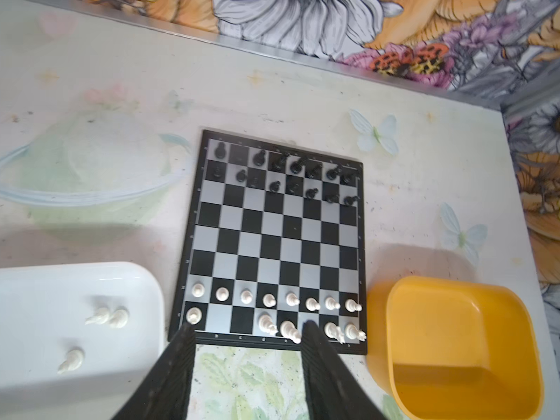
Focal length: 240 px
distance from camera to the white tray at <42, 271> (inches)? Leave out the unit. 9
dist the white tray at <42, 271> to the point at <28, 367> (inches)? Leave out the unit. 5
Compute the depth difference, the point at <374, 256> minus the board at <272, 237>. I need it in inches. Leave out the unit. 3
